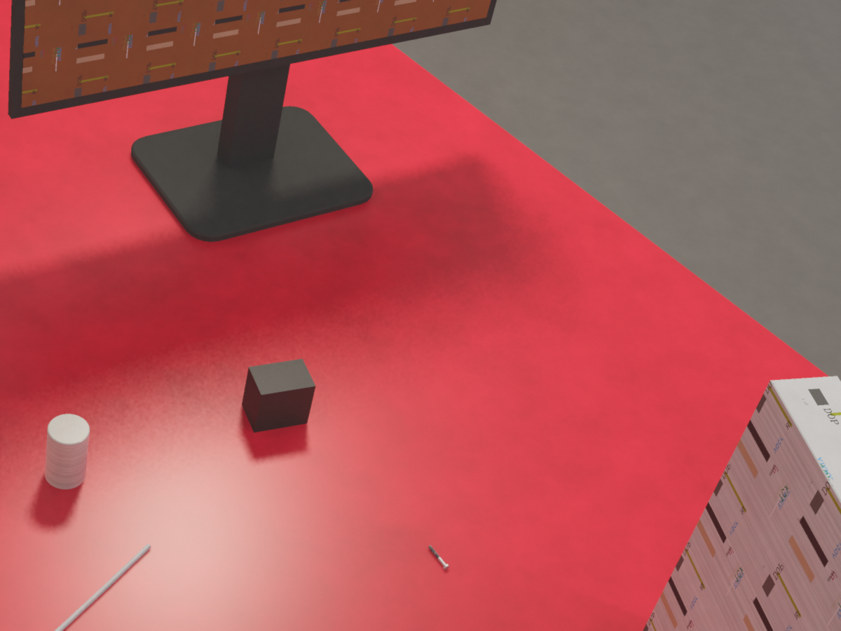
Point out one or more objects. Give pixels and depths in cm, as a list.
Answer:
- monitor (211, 41): 149.1 cm
- block (278, 395): 136.8 cm

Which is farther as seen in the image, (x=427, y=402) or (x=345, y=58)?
(x=345, y=58)

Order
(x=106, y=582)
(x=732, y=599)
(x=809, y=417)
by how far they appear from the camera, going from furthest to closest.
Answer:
(x=106, y=582) → (x=732, y=599) → (x=809, y=417)

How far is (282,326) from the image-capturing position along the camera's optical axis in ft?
4.914

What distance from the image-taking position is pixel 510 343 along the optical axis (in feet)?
5.075

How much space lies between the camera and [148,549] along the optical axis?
50.11 inches

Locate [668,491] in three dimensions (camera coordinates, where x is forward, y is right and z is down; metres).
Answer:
(1.444, 0.229, 0.162)

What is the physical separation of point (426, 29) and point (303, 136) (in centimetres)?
18.0

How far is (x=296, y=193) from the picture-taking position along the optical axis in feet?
5.356

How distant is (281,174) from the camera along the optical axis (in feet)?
5.414

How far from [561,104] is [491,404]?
6.468 ft

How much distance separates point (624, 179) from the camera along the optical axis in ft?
10.523

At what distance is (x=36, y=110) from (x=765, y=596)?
0.778 meters

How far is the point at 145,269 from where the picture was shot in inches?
59.70

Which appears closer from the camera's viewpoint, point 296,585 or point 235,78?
point 296,585

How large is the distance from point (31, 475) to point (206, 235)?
34.8 centimetres

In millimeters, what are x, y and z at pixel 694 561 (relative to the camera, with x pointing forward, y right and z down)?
(1208, 212, 190)

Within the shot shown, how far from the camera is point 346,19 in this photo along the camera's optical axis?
1.574m
